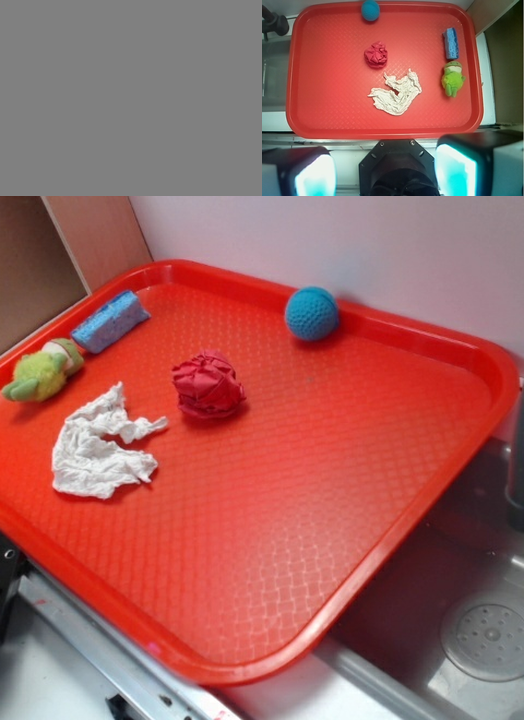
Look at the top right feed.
> Planning a pinch grasp on the red cloth wad at (376,54): how wide is it? (Unit: mm)
53 millimetres.
> Please tell me the depth of the blue ball at (370,10) as seen from the camera. (Unit: mm)
300 millimetres.
> The light blue sponge at (450,43) — depth? (Unit: mm)
307 millimetres.
